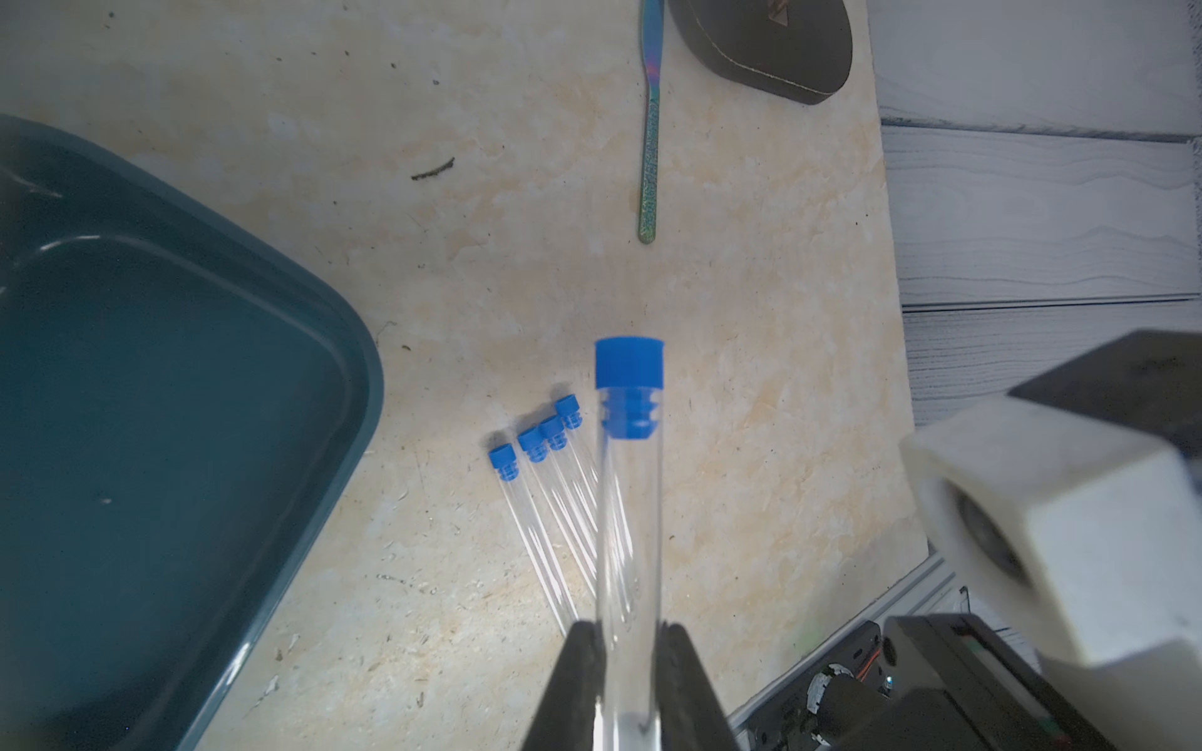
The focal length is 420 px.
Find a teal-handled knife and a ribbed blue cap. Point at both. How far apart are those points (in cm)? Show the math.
Teal-handled knife: at (648, 230), depth ≈ 33.0 cm
Ribbed blue cap: at (628, 355), depth ≈ 7.9 cm
Gap in the image plane ≈ 11.8 cm
Depth gap = 33.0 − 7.9 = 25.1 cm
Distance = √(gap in the image plane² + depth gap²) = √(11.8² + 25.1²) = 27.7 cm
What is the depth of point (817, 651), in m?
0.43
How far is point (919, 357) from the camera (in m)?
0.56
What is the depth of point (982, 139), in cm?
46.9
